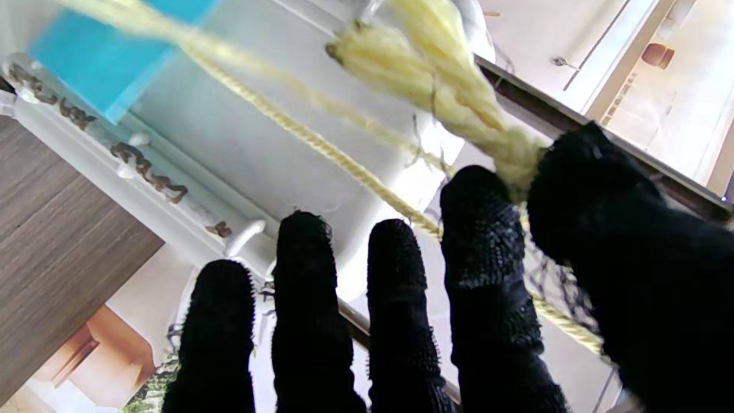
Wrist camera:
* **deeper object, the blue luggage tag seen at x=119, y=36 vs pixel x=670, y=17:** pixel x=670, y=17
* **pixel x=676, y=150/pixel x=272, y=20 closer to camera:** pixel x=272, y=20
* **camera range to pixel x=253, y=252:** 18.6cm
